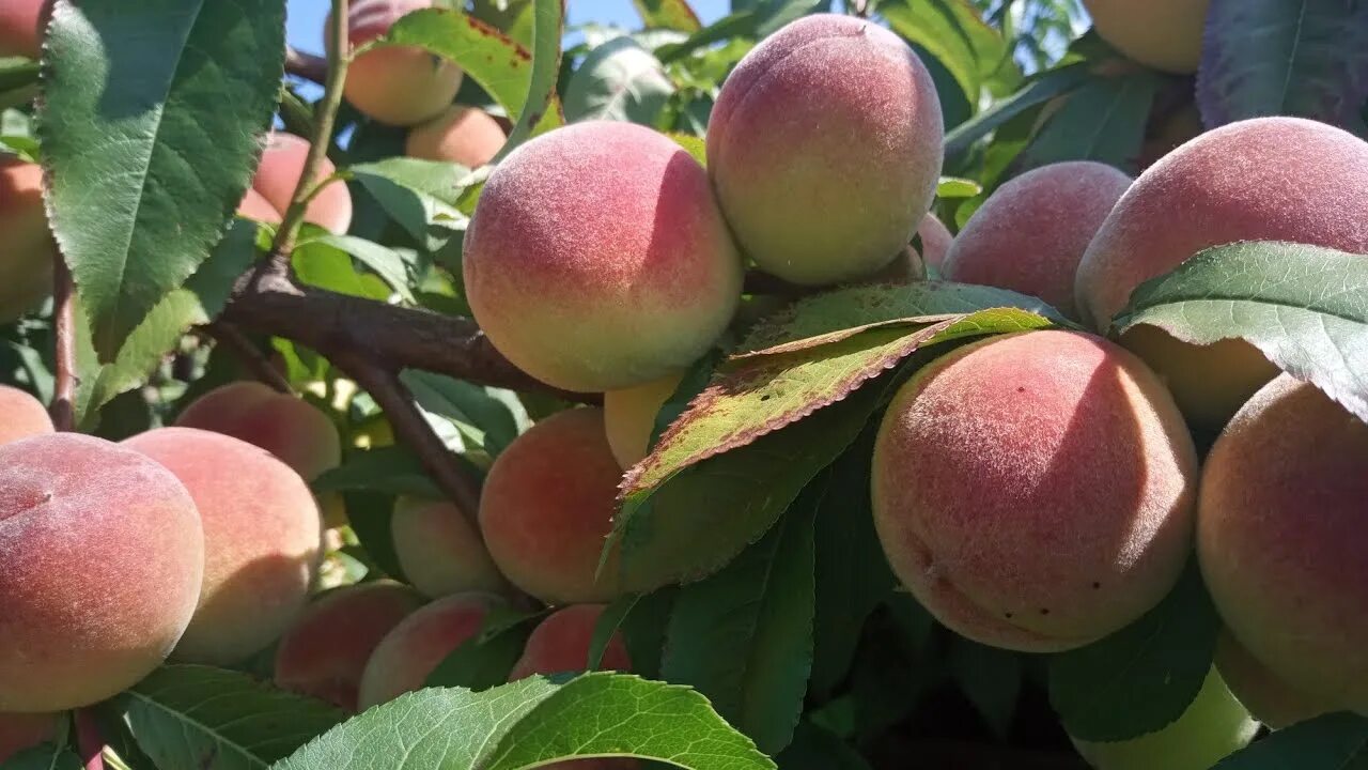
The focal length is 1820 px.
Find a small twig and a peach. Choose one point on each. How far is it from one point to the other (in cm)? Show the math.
Small twig: pixel (63, 345), depth: about 53.0 cm
Peach: pixel (1036, 488), depth: about 35.2 cm
Offset across the image: about 25.0 cm
Depth offset = 53.0 - 35.2 = 17.8 cm
Distance = sqrt(offset across the image^2 + depth offset^2) = sqrt(25.0^2 + 17.8^2) = 30.7 cm
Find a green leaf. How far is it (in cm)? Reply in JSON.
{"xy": [532, 727], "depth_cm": 35.6}
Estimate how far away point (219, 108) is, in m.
0.470
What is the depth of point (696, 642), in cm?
41.2
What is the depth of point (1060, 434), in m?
0.356
